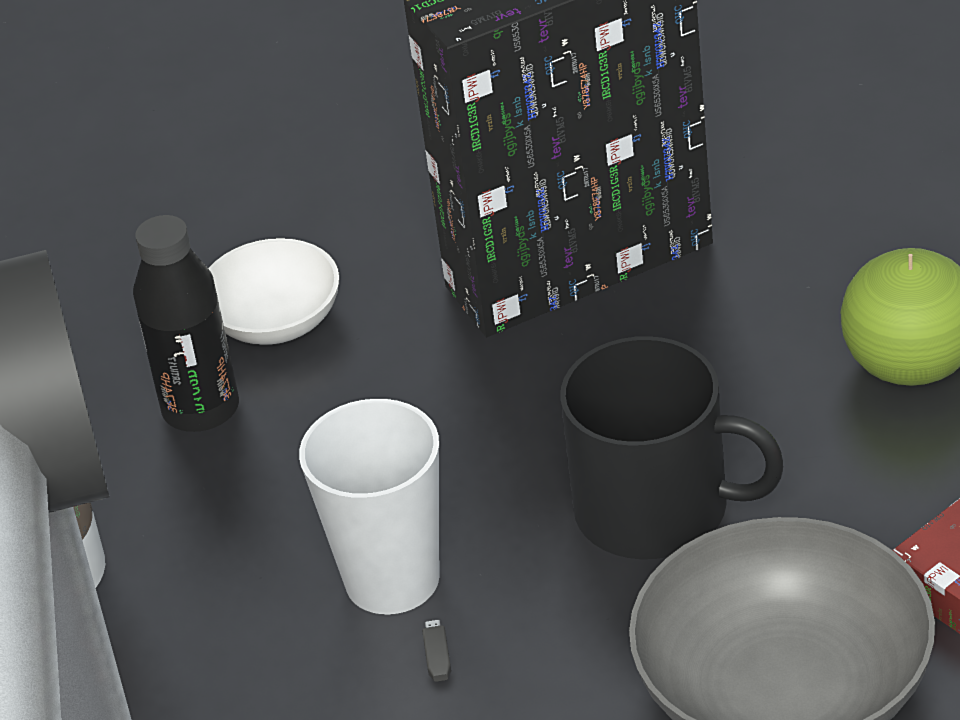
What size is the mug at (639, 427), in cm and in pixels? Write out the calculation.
Actual span ~ 12.2 cm
Edges: (589, 352), (708, 531)
Apparent span = sqrt((708 - 589)**2 + (531 - 352)**2) = 215 px
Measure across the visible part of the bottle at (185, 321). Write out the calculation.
Actual span ~ 4.7 cm
Edges: (142, 331), (220, 314)
Apparent span = sqrt((220 - 142)**2 + (331 - 314)**2) = 80 px
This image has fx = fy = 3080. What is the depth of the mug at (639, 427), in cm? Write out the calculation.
Distance = focal length * actual span / apparent span = 3080 * 12.2 / 215 = 174.8 cm
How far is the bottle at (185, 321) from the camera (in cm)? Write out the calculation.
Distance = focal length * actual span / apparent span = 3080 * 4.7 / 80 = 180.9 cm
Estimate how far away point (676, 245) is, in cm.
192.5
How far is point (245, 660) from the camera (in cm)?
172.0
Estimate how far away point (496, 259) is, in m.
1.861
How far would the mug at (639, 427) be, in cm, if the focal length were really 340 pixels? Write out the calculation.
Distance = focal length * actual span / apparent span = 340 * 12.2 / 215 = 19.3 cm
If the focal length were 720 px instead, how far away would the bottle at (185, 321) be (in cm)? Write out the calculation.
Distance = focal length * actual span / apparent span = 720 * 4.7 / 80 = 42.3 cm
